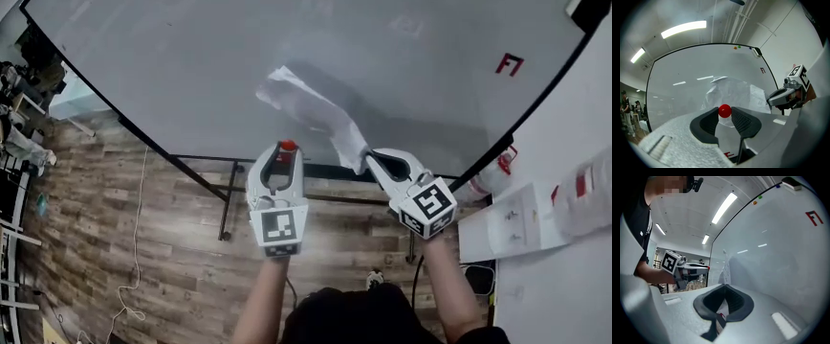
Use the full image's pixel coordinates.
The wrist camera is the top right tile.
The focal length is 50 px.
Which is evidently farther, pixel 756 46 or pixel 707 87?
pixel 756 46

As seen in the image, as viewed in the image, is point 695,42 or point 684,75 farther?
point 695,42

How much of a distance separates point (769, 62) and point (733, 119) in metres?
1.426

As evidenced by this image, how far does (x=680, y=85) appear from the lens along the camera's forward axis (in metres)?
0.230

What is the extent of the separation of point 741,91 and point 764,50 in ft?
4.702

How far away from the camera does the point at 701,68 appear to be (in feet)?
0.927

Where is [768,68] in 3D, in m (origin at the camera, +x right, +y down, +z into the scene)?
(0.460, -0.161, 0.418)

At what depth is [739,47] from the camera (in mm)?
416

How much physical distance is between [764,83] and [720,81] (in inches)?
13.89

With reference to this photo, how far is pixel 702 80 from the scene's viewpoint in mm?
261

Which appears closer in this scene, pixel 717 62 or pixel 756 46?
pixel 717 62

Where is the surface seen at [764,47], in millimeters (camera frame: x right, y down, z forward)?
(999, -905, 901)

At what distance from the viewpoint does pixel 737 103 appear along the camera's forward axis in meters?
0.213

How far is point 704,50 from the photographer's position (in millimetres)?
337

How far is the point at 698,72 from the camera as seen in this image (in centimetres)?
27.3

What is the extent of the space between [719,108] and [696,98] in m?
0.187

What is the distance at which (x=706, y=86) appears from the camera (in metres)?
0.256

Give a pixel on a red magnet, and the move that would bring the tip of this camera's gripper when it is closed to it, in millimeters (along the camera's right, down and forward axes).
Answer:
(725, 110), offset (-8, 6, -12)
